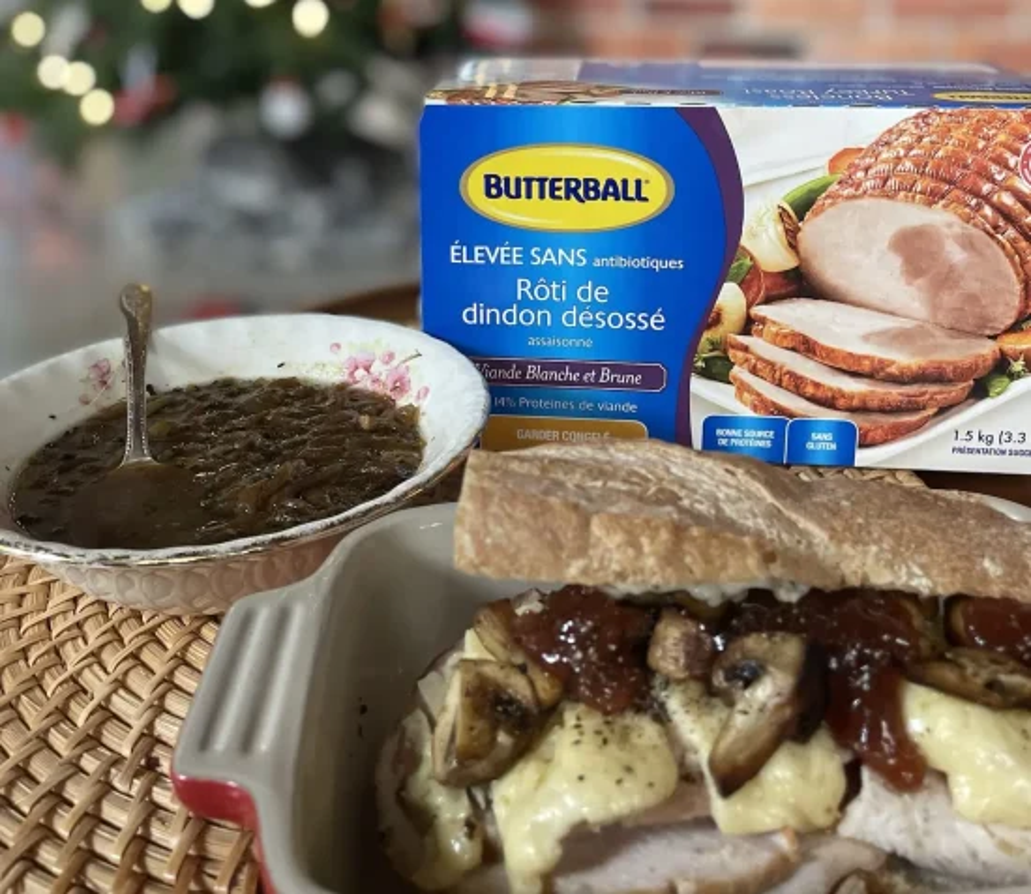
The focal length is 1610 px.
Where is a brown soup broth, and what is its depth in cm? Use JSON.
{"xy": [237, 454], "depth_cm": 52.2}
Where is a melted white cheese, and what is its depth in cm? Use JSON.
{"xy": [775, 786], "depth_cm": 39.9}
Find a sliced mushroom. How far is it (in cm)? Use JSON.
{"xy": [765, 703], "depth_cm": 39.7}
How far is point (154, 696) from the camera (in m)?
0.460
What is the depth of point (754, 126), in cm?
51.4
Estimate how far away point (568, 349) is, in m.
0.541
